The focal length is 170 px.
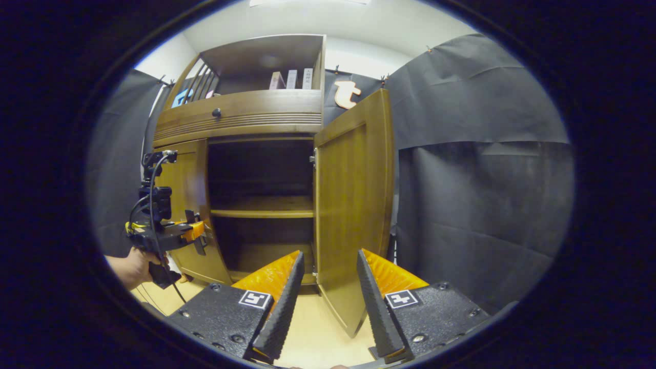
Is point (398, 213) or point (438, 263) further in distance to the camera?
point (398, 213)

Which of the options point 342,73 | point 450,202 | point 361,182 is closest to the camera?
point 361,182

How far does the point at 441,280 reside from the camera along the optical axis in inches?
20.56

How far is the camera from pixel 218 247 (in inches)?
14.36

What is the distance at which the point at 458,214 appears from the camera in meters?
0.510

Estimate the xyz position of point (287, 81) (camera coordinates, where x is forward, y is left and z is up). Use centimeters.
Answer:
(61.8, 20.2, 58.2)

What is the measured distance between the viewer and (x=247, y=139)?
0.375 meters

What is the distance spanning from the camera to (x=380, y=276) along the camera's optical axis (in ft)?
0.308

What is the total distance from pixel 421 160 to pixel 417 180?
0.417ft

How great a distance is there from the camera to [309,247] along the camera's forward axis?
2.434 ft

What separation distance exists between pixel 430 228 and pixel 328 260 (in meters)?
0.579

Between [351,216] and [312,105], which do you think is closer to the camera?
[351,216]

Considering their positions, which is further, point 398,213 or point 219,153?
point 398,213

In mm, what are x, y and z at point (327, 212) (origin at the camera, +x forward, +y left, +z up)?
(326, 4, -56)

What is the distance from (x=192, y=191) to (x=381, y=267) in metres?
0.471

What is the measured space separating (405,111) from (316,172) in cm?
83.4

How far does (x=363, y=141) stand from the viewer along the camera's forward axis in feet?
0.581

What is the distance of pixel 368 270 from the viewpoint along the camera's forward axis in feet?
0.342

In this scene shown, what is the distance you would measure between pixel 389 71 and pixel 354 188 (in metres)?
1.518

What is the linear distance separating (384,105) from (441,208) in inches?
26.41

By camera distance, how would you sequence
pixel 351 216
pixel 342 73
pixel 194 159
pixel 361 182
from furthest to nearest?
1. pixel 342 73
2. pixel 194 159
3. pixel 351 216
4. pixel 361 182

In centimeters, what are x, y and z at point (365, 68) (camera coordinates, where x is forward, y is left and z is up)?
(105.9, -31.6, 120.0)

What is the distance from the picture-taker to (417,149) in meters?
0.742
